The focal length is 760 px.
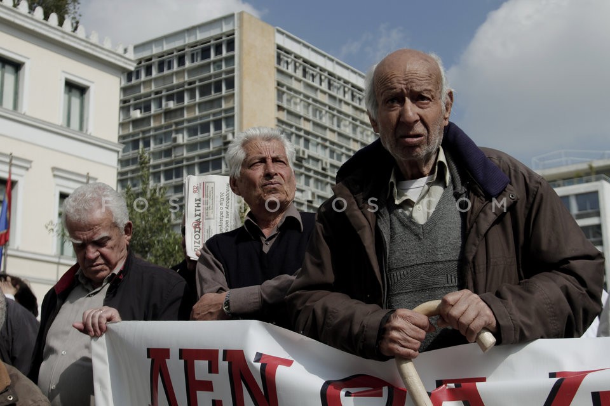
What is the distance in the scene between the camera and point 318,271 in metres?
2.84

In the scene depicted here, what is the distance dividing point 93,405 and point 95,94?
24578 mm

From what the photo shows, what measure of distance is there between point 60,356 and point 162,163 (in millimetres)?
59333

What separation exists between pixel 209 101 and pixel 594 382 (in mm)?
60167

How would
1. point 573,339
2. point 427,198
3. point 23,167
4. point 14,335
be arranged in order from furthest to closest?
point 23,167, point 14,335, point 427,198, point 573,339

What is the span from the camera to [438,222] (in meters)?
2.74

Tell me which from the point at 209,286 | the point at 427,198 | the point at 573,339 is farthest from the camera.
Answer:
the point at 209,286

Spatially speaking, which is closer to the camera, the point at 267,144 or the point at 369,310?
the point at 369,310

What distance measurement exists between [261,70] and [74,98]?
36.4 m

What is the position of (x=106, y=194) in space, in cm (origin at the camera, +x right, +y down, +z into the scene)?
(-113, -5, 430)

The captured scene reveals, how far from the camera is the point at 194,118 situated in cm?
6184

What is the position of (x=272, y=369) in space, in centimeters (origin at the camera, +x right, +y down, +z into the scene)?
(-12, 59, 266)

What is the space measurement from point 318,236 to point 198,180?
7.14ft

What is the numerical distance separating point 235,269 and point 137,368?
0.79m

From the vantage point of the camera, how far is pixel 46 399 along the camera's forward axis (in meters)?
3.64

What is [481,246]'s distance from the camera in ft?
8.50

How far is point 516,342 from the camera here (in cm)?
235

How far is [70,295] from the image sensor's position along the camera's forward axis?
4242 millimetres

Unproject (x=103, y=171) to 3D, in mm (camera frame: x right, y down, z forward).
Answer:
(-7174, -1122, 26953)

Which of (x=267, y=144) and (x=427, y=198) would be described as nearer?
(x=427, y=198)

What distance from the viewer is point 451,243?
2.69 meters

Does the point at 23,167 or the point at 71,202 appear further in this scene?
the point at 23,167

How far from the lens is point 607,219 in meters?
69.5
